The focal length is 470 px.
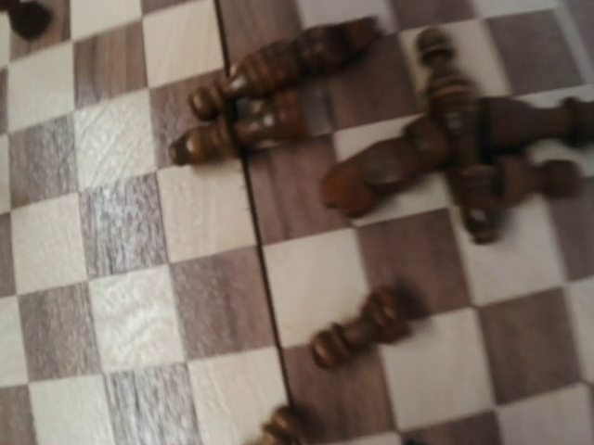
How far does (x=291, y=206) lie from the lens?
0.144 meters

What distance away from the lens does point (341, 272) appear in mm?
139

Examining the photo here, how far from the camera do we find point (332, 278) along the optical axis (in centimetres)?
13.9

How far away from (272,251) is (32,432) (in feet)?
0.341

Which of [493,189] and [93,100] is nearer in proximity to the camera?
[493,189]

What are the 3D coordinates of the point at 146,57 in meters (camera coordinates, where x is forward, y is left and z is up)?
(0.160, 0.052, 0.059)

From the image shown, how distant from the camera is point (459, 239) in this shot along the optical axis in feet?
0.449

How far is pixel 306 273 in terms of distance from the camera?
0.140 meters

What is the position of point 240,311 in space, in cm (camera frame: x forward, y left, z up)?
(14.0, 1.5, -2.7)

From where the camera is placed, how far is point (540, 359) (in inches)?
5.05

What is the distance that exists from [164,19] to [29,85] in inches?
2.32

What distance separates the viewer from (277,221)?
0.144 metres

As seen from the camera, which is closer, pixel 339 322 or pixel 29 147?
pixel 339 322

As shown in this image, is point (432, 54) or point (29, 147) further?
point (29, 147)

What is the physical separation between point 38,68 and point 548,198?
18.7 cm

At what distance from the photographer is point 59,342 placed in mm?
145

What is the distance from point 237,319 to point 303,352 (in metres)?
0.022

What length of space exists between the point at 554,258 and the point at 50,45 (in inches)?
7.66

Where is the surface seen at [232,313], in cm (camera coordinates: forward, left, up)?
(14.0, 1.8, -2.7)

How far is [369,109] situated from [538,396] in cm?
10.2

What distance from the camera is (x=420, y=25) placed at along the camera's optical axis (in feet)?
0.494
